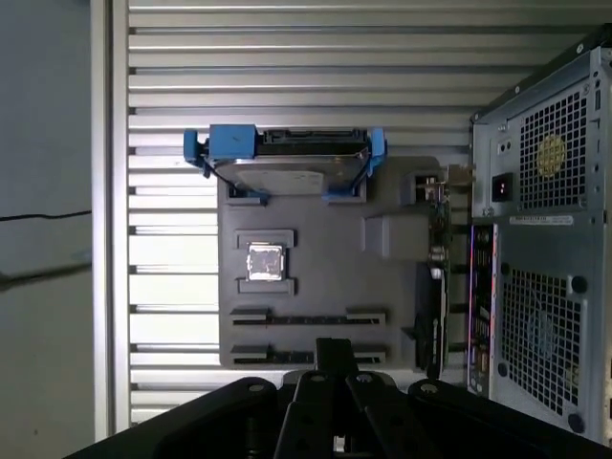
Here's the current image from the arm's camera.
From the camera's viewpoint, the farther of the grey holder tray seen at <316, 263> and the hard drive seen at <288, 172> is the grey holder tray.
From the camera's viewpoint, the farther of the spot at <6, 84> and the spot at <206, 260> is the spot at <6, 84>.
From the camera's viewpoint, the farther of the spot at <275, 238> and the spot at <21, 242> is the spot at <21, 242>.
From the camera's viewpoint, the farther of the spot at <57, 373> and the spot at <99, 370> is the spot at <57, 373>.
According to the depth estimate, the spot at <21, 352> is 120.0 cm from the camera.
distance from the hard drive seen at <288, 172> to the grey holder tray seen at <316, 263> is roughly 13.6 cm
